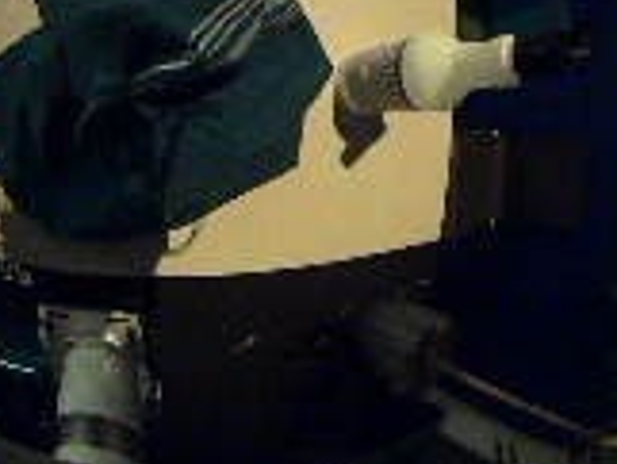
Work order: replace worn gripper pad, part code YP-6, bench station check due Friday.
How far back from the lens is the point at (x=369, y=251) in millimeters?
422 millimeters
What's the camera's distance to the point at (x=492, y=63) in millimeters?
161 millimeters
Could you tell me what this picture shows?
A dim, blurry view of a dark teal cloth and a pale bottle-shaped object on a light tabletop, with dark equipment along the lower part of the picture.
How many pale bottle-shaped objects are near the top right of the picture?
One
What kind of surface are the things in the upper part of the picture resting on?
A pale, cream-coloured tabletop
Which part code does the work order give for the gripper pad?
YP-6
Camera distance of the point at (x=316, y=162) in millimeters?
341 millimeters
camera-to-point at (x=503, y=151) minus camera-to-crumpled teal cloth @ (x=147, y=82) in millimeters?
1022 millimeters
